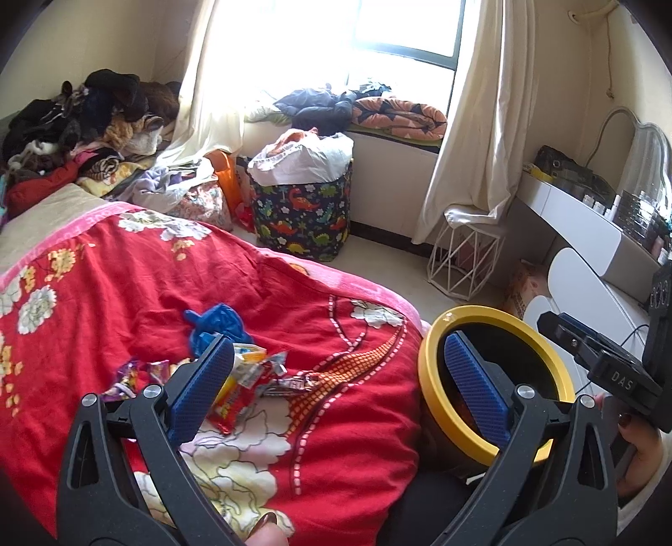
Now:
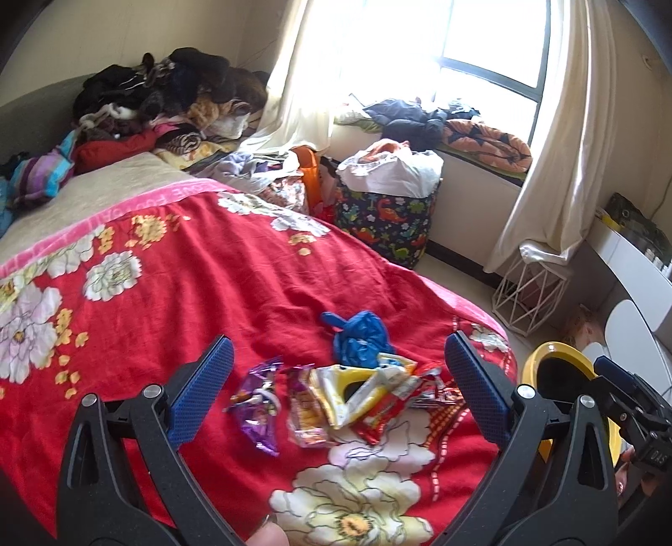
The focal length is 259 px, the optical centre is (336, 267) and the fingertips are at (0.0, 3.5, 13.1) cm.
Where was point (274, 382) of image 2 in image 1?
[130, 377]
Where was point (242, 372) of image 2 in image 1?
[114, 372]
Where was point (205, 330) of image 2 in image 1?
[95, 341]
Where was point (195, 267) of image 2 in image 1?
[92, 288]
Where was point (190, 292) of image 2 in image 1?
[87, 311]
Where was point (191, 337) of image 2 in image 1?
[84, 349]
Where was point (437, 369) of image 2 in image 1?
[282, 354]
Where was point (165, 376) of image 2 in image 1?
[69, 385]
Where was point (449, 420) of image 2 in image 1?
[312, 408]
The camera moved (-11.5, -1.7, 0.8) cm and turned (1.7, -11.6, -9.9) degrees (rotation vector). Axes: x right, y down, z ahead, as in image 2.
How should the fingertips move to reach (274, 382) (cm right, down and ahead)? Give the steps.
Same point in image 1: (130, 377)
Lens distortion: too large to triangulate
Estimated depth ≈ 18.8 cm
Right of the camera ≈ -4.9 cm
Down from the camera ≈ 9.2 cm
From the fingertips = (right, down, depth) - fingertips = (-4.9, 9.2, 18.8) - (0.0, 3.5, 13.1) = (-4.9, 5.7, 5.7) cm
Between the fingers? no
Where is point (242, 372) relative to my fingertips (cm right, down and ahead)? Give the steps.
Same point in image 1: (114, 372)
Lens distortion: too large to triangulate
Estimated depth ≈ 20.2 cm
Right of the camera ≈ -8.2 cm
Down from the camera ≈ 9.2 cm
From the fingertips = (right, down, depth) - fingertips = (-8.2, 9.2, 20.2) - (0.0, 3.5, 13.1) = (-8.2, 5.7, 7.1) cm
Between the fingers? no
